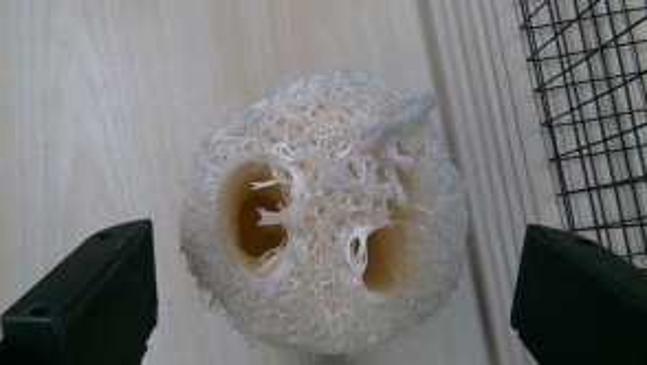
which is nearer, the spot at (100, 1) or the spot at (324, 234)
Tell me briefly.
the spot at (324, 234)
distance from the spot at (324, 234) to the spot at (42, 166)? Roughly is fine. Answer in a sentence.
I'd say 0.13 metres.
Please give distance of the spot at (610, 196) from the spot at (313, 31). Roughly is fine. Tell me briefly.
About 0.13 metres, straight-line.
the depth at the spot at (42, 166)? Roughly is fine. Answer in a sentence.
Its depth is about 0.17 metres.
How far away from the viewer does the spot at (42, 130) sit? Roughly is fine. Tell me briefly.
Approximately 0.18 metres.
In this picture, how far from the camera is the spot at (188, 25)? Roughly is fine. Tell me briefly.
Estimated at 0.19 metres.
